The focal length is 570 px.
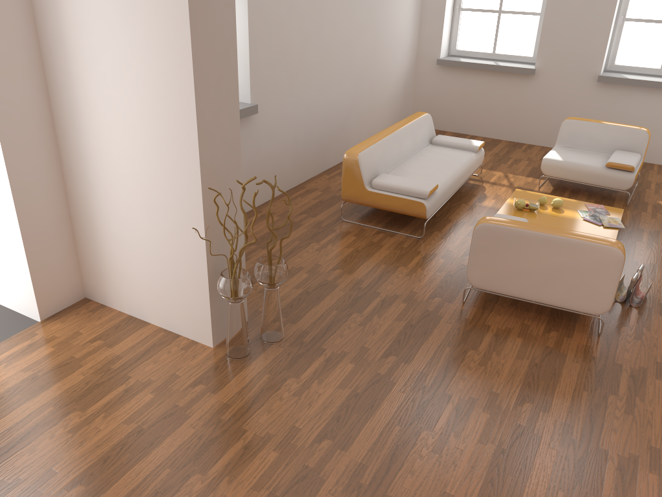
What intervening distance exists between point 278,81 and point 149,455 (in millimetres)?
3701

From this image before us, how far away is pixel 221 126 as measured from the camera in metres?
3.05

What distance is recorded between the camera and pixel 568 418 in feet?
9.93

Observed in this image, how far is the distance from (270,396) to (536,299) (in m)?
1.85

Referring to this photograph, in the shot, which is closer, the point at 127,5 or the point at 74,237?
the point at 127,5

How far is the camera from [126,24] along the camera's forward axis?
287cm

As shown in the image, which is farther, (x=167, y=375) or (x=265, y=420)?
(x=167, y=375)

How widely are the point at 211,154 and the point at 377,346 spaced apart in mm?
1522

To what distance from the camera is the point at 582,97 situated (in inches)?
291

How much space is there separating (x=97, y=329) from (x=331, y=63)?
385 centimetres

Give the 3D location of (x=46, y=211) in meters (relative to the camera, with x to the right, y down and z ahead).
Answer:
(-1.75, -0.22, 3.53)

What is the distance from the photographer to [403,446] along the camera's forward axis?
2811mm

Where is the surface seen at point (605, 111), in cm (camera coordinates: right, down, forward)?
(350, -174, 731)

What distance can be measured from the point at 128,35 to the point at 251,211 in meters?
2.67

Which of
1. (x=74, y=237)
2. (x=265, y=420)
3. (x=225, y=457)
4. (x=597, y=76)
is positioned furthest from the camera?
(x=597, y=76)

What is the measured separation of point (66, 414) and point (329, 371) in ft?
4.60

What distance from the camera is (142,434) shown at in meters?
2.83

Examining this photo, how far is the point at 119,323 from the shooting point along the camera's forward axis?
368cm

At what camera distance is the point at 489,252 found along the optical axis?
3.76 meters

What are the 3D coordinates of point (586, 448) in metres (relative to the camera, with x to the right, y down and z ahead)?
(1.26, 0.99, 2.83)

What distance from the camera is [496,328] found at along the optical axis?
12.4 ft

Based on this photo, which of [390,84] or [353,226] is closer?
[353,226]

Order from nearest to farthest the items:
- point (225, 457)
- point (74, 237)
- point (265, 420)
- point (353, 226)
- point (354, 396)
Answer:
point (225, 457), point (265, 420), point (354, 396), point (74, 237), point (353, 226)
